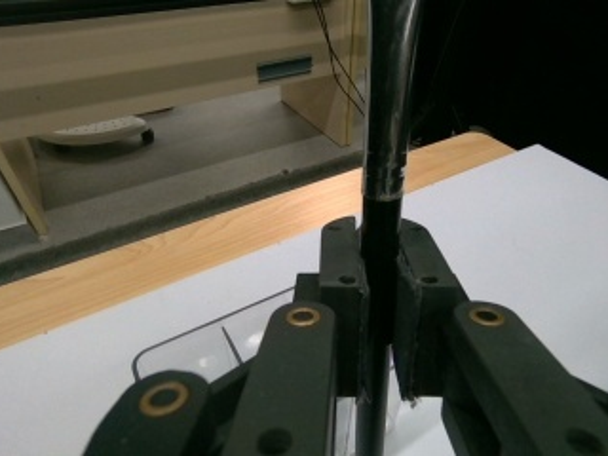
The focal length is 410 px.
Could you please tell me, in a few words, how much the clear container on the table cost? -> Can't tell from the photo.
Determine whether pixel <436, 418> or pixel <139, 221> is closer to the camera. -> pixel <436, 418>
In this picture, how far from the camera is pixel <16, 44>? -> ~1.055m
If I'm looking through this camera, how far away is the point @ <379, 190>? -> ~0.083m
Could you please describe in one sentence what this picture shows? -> A black gripper holds an upright dark, shiny rod above a white surface with a wooden edge, with a clear container behind its jaws and a grey floor and beige furniture in the background.
What depth does the camera see pixel <190, 312> at? -> ~0.336m
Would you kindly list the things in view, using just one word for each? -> Gripper, rod, container, table, floor, cables
